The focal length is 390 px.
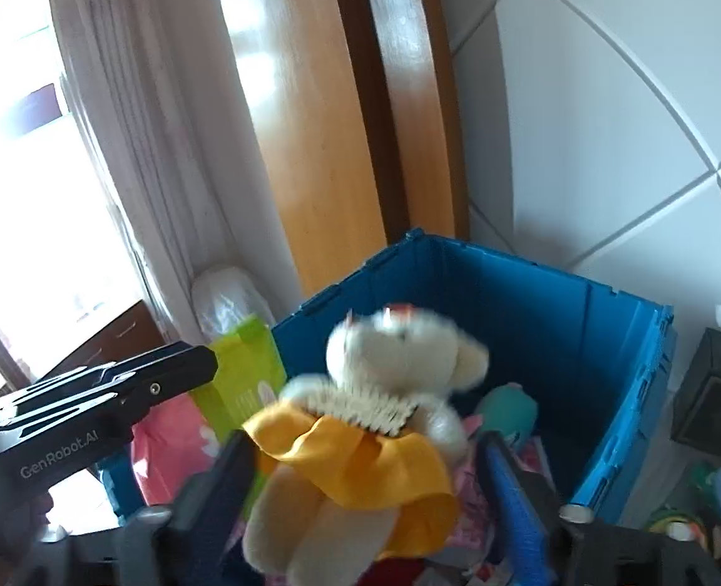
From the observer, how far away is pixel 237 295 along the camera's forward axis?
131.0 cm

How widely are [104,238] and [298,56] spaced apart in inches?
44.05

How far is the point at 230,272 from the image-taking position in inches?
53.34

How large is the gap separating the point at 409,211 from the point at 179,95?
3.485 ft

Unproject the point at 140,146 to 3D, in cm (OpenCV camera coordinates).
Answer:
(-76.2, -53.0, 111.5)

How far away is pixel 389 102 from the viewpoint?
1.994 feet

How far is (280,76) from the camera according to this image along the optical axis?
648 millimetres

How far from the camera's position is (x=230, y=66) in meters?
1.116

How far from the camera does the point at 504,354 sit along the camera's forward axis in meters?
0.571

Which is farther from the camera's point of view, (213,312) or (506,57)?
(213,312)

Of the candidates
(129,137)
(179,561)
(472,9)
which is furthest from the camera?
(129,137)

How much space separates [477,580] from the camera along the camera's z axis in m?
0.335

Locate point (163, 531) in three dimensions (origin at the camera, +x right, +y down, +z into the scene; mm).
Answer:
(-45, 52, 66)

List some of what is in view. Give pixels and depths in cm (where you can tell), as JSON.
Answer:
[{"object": "yellow dress", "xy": [362, 457]}, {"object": "curtain", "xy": [124, 94], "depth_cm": 100.6}, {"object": "blue plastic crate", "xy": [562, 332], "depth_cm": 48.0}]

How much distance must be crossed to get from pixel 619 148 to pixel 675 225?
15.1 centimetres

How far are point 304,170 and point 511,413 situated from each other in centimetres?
58.5

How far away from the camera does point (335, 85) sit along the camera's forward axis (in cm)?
58.5

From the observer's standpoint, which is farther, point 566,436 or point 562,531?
point 566,436
